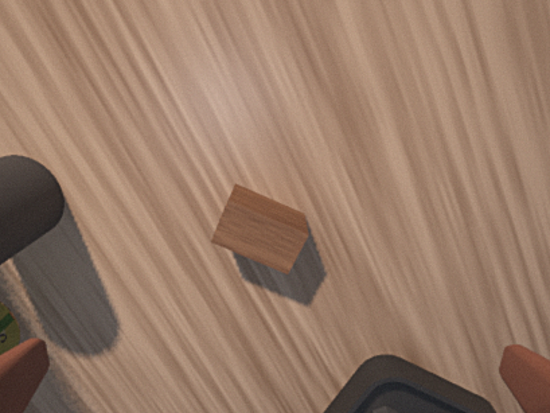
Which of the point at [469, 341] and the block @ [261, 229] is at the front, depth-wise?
block @ [261, 229]
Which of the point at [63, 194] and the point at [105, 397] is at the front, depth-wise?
point at [63, 194]
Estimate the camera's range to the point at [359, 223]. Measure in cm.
22.4
